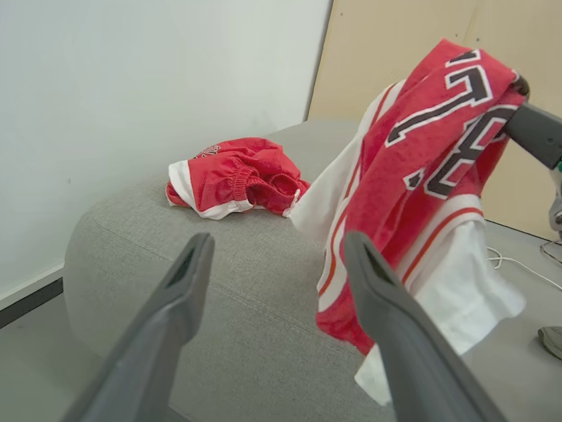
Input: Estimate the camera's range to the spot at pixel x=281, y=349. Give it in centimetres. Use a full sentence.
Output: The spot at pixel x=281, y=349 appears at a camera distance of 34.0 cm.
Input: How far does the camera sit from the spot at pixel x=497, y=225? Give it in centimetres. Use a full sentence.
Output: The spot at pixel x=497, y=225 sits 145.6 cm from the camera.
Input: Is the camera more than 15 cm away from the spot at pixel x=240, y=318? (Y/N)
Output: Y.
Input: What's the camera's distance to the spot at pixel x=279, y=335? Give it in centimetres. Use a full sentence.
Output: Measured from the camera, the spot at pixel x=279, y=335 is 34.4 cm away.
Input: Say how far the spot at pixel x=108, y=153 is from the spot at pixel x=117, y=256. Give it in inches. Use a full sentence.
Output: The distance from the spot at pixel x=108, y=153 to the spot at pixel x=117, y=256 is 15.2 in.
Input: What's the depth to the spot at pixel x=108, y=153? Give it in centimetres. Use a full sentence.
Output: In this image, the depth of the spot at pixel x=108, y=153 is roughly 70.0 cm.
